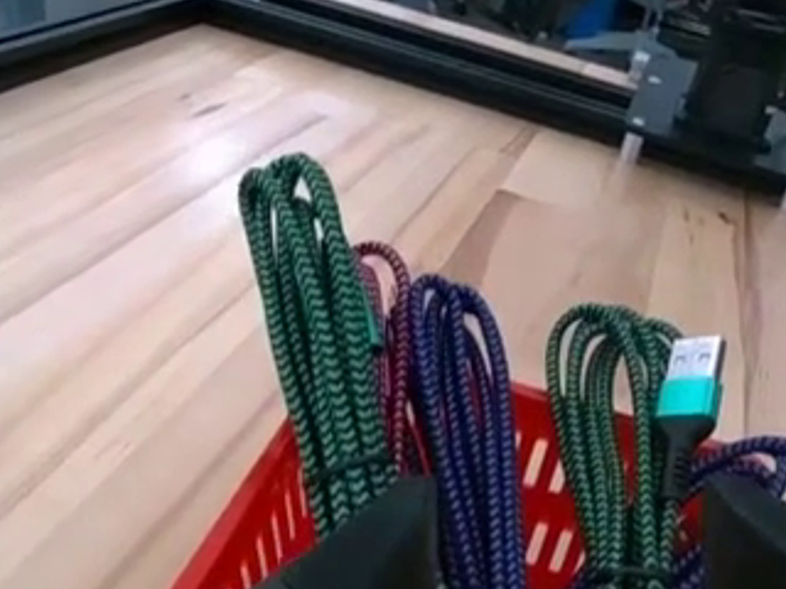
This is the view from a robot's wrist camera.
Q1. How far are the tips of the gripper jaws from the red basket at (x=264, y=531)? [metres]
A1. 0.081 m

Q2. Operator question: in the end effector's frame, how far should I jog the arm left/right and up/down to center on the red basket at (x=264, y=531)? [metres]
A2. left: 0.059 m, down: 0.030 m

